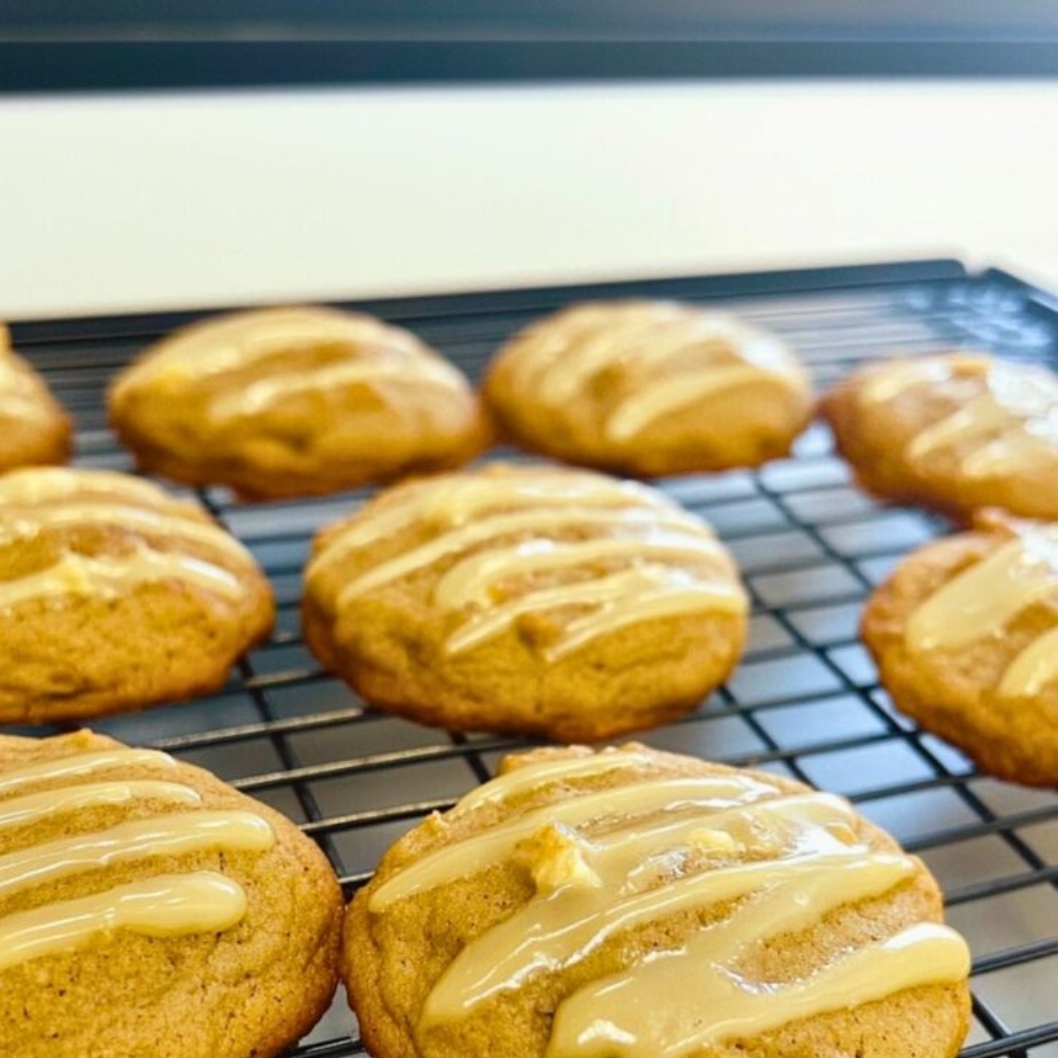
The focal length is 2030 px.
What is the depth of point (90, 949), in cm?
22.0
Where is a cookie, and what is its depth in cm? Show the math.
Position in the image: (662, 978)
Endpoints: (349, 929), (961, 1032)
Apparent span = sqrt((961 - 349)^2 + (1032 - 929)^2) = 621 px
True span ≈ 6.8 cm
Distance = focal length * true span / apparent span = 2030 * 6.8 / 621 = 22.2 cm
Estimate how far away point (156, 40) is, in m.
0.293
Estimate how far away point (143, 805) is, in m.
0.236
